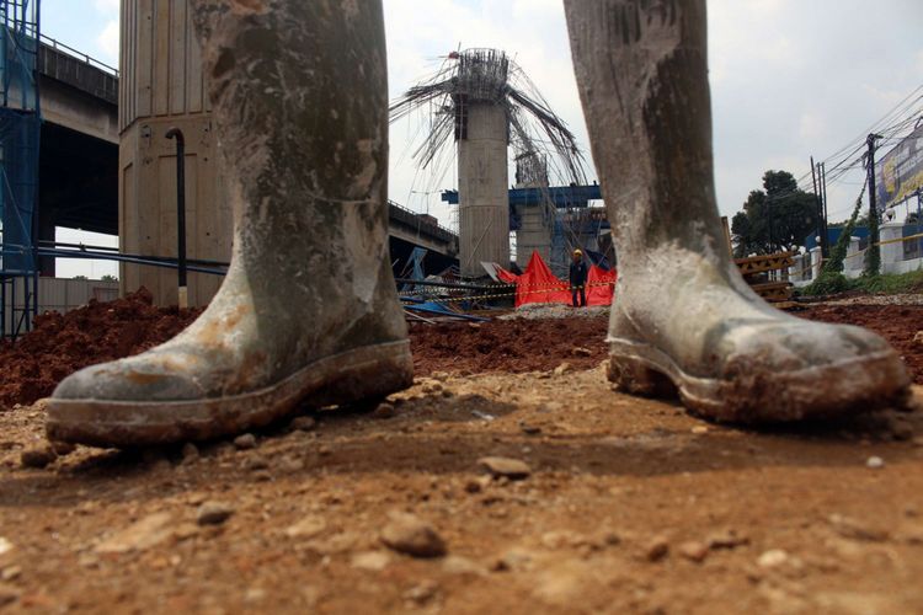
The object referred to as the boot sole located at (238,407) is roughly 0.281m long.
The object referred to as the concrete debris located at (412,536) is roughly 0.037m long.
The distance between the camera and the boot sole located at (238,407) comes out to 0.641m.
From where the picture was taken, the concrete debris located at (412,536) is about 0.474m away.
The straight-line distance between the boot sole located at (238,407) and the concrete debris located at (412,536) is 0.225m.
